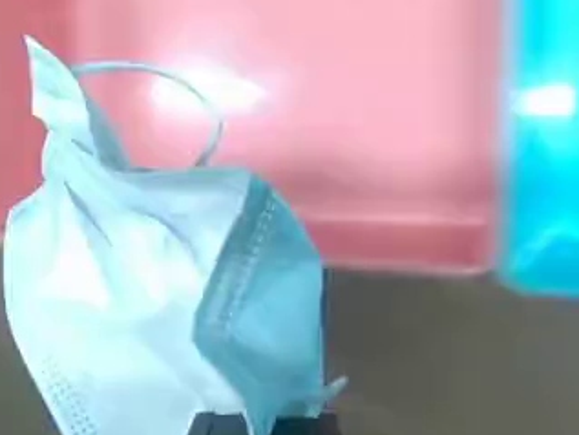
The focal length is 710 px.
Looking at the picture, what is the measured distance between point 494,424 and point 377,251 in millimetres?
142

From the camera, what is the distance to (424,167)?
1.368ft

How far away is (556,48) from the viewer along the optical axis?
38.3 centimetres

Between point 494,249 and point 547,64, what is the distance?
12.0cm

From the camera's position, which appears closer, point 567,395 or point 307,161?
point 567,395

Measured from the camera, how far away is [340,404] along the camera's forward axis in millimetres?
453

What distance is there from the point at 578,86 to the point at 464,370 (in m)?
0.175

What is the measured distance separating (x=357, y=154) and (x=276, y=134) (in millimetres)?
56

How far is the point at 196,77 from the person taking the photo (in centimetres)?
47.6

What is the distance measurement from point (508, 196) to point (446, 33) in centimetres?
13.2

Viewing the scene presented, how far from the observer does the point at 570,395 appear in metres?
0.394

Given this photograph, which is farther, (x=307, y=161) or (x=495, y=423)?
(x=307, y=161)

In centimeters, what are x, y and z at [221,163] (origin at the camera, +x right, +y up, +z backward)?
(-4.5, 3.6, -47.2)

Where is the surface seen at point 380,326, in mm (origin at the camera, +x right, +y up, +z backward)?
(57, -68, -437)

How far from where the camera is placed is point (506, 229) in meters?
0.318

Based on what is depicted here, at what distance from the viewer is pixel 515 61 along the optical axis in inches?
12.09

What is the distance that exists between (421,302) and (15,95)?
294 mm

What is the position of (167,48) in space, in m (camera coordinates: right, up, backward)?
(-0.083, 0.114, -0.483)

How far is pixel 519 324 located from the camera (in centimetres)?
40.2

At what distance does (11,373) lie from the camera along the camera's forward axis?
56.9cm
